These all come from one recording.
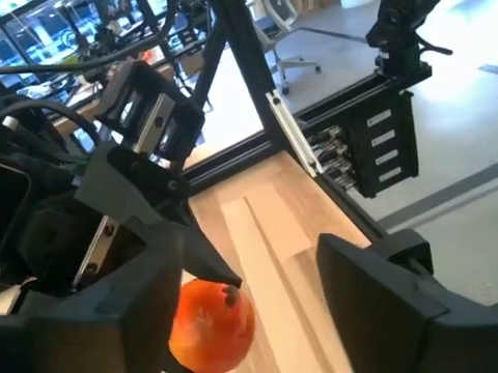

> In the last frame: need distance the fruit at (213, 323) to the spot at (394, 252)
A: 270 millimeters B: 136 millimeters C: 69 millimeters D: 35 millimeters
A: 270 millimeters
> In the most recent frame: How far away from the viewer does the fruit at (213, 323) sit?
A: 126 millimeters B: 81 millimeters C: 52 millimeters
A: 126 millimeters
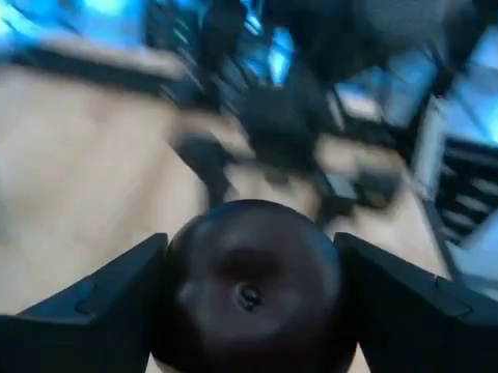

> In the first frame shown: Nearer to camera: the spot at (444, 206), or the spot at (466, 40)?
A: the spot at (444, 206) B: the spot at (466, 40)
A: the spot at (444, 206)
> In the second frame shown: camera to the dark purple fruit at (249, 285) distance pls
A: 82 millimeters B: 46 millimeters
A: 82 millimeters
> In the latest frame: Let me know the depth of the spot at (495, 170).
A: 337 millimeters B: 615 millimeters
B: 615 millimeters
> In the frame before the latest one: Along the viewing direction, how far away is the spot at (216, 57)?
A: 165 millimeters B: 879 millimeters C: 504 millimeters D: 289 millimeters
C: 504 millimeters
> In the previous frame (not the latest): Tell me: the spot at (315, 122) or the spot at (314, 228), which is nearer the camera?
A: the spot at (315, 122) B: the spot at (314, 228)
B: the spot at (314, 228)
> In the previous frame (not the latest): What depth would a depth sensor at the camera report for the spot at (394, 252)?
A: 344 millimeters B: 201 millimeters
A: 344 millimeters
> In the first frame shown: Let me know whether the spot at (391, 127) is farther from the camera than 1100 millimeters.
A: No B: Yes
A: No
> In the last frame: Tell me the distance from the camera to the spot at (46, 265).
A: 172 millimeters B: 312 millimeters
B: 312 millimeters
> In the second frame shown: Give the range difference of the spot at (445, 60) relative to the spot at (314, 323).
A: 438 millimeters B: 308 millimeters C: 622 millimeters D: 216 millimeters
A: 438 millimeters
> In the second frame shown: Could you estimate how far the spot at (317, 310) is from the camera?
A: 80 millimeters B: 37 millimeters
A: 80 millimeters
